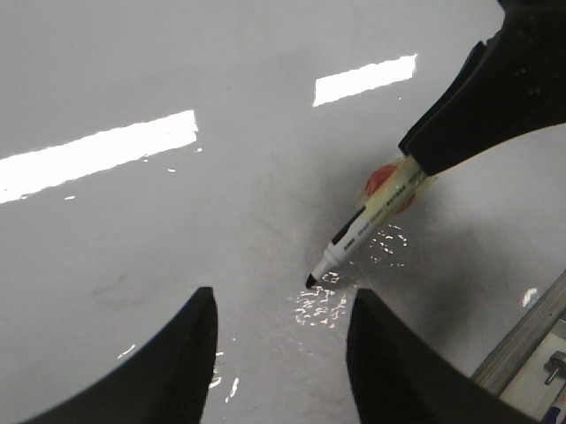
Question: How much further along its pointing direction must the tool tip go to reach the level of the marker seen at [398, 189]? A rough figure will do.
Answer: 13 cm

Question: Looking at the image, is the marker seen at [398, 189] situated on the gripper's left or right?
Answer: right

